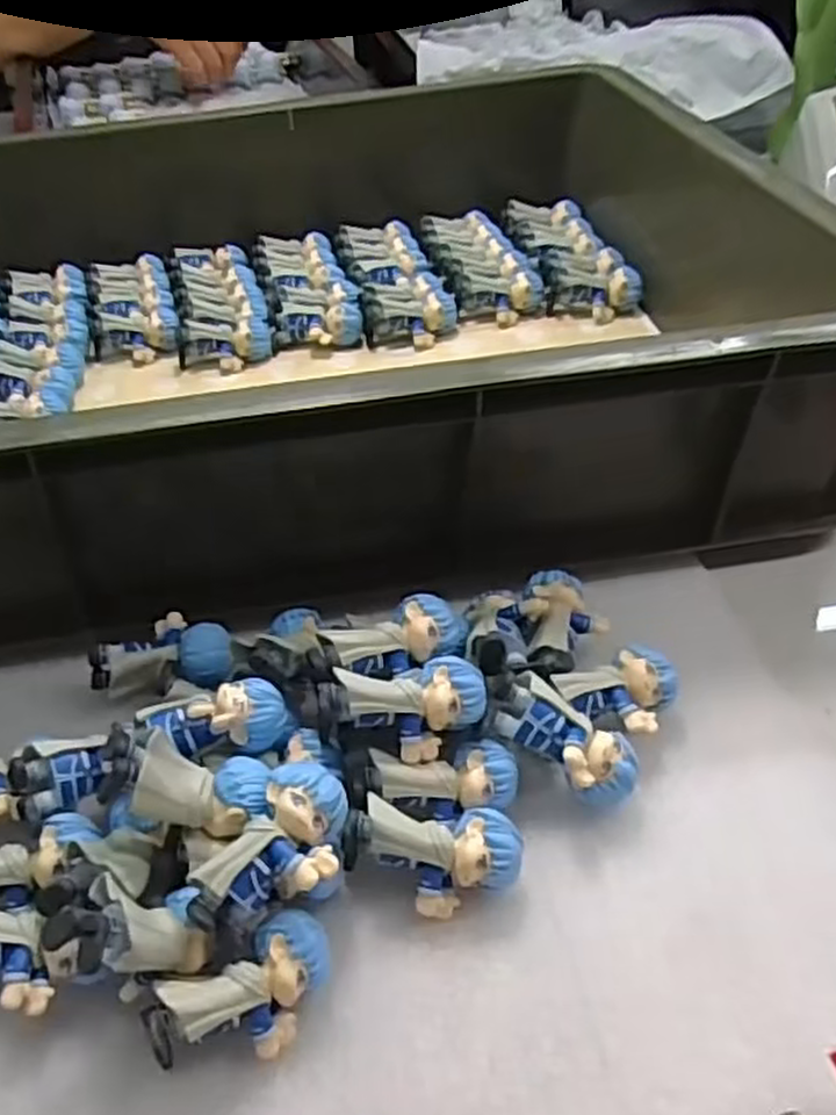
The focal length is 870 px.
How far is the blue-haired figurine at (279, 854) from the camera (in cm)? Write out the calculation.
Edges: (189, 874), (342, 873)
Real size ~ 5.0 cm
Apparent size = sqrt((342 - 189)**2 + (874 - 873)**2) = 153 px
Distance = focal length * real size / apparent size = 870 * 5.0 / 153 = 28.4 cm
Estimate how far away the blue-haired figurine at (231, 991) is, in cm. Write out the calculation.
Edges: (149, 1045), (329, 953)
Real size ~ 6.5 cm
Apparent size = sqrt((329 - 149)**2 + (1045 - 953)**2) = 202 px
Distance = focal length * real size / apparent size = 870 * 6.5 / 202 = 28.0 cm
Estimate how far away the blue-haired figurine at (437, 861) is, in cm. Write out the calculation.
Edges: (360, 851), (523, 851)
Real size ~ 5.8 cm
Apparent size = 523 - 360 = 163 px
Distance = focal length * real size / apparent size = 870 * 5.8 / 163 = 31.0 cm
